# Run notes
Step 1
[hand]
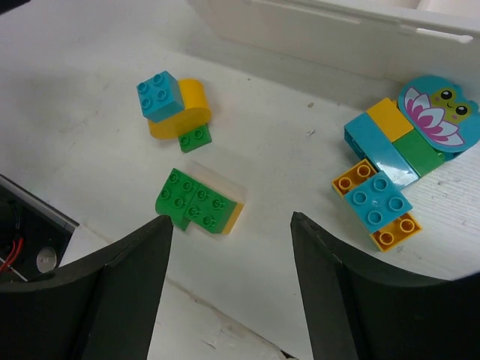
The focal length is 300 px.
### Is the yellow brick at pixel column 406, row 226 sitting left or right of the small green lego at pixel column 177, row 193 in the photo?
right

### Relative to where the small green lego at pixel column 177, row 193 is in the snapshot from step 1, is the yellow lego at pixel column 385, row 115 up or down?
up

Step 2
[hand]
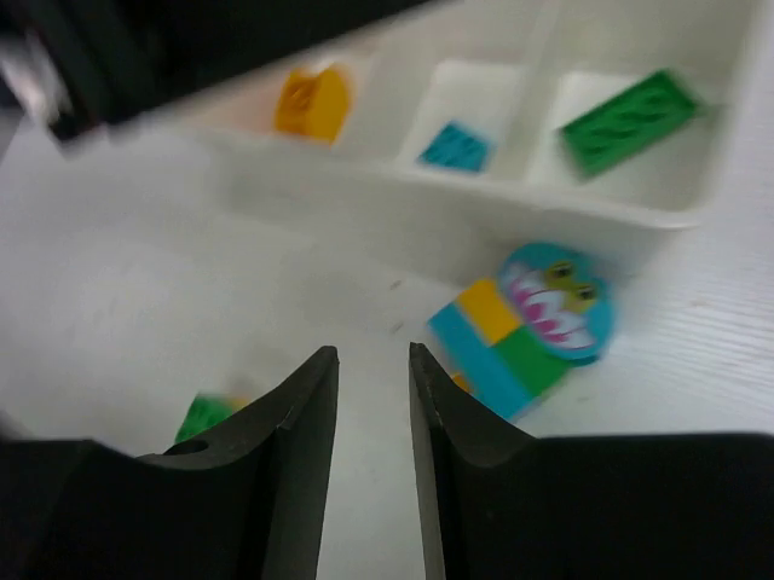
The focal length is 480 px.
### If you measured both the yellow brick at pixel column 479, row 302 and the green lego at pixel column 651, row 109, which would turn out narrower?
yellow brick

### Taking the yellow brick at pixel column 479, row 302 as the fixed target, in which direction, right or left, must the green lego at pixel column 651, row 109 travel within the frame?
left

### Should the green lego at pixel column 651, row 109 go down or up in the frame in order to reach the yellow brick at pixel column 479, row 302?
down

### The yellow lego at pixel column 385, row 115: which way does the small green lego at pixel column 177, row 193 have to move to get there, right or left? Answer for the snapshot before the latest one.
right

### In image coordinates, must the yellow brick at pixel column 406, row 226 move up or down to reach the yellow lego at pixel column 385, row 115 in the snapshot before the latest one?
up

